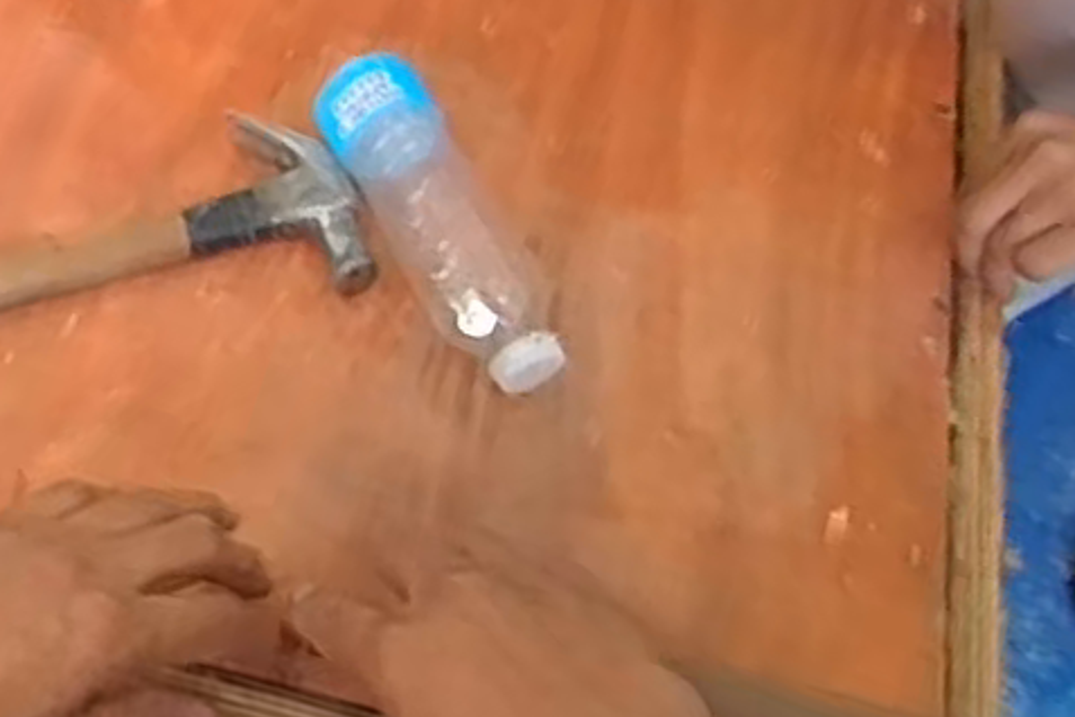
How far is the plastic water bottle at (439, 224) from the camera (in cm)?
67.7
